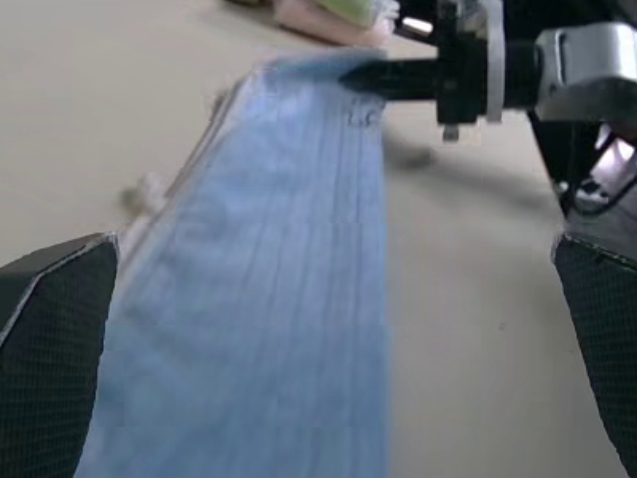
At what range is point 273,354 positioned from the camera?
0.754 ft

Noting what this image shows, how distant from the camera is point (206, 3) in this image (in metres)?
0.66

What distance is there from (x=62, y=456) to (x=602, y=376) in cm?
7.2

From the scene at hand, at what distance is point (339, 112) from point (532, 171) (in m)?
0.19

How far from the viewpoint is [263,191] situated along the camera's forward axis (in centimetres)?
32.4

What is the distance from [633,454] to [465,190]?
1.206 feet

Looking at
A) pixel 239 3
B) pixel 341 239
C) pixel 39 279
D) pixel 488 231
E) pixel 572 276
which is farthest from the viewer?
pixel 239 3

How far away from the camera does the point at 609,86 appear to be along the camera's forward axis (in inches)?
14.75

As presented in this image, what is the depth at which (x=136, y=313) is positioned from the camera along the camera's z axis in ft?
0.74

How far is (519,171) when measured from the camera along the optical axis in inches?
19.98

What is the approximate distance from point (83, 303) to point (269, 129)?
0.31 metres

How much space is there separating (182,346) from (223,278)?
4.5 centimetres

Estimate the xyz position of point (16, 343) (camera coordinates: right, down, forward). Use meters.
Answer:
(-0.032, 0.011, 0.066)

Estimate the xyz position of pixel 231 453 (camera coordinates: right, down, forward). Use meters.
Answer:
(-0.026, 0.063, 0.189)

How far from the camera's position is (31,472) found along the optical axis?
0.224ft

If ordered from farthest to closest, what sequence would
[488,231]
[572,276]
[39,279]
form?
[488,231] > [572,276] > [39,279]

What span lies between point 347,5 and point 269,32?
86mm

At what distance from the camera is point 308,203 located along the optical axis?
1.079 feet

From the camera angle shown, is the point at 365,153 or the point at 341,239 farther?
the point at 365,153

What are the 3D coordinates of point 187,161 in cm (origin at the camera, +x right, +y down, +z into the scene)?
(-7.2, -4.3, 34.1)

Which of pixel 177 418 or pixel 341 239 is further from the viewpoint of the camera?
pixel 341 239

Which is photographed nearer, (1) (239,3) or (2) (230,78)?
(2) (230,78)

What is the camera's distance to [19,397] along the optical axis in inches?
2.62
